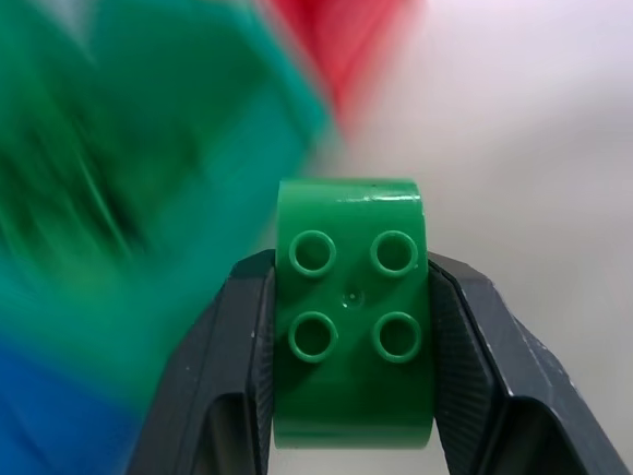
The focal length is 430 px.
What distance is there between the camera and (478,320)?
6.4 cm

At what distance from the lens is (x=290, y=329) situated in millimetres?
79

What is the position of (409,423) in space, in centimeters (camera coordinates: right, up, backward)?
(1.7, -3.4, -7.8)

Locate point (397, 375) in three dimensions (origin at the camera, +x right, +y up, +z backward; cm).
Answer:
(1.5, -2.5, -7.7)

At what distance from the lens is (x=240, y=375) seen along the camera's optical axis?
5.9 centimetres

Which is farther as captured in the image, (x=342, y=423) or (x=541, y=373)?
(x=342, y=423)

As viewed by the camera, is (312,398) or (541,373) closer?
(541,373)

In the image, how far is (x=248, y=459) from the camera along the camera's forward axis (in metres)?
0.06

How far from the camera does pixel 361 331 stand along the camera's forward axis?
3.13 inches

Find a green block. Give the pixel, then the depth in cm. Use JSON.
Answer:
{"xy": [348, 315], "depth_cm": 8.0}

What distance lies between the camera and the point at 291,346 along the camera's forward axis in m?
0.08

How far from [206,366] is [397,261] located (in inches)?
1.60

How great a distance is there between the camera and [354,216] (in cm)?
8.6

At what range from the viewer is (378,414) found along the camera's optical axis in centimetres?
7.8

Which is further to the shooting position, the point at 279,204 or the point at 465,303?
the point at 279,204

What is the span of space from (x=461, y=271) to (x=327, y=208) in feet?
0.09
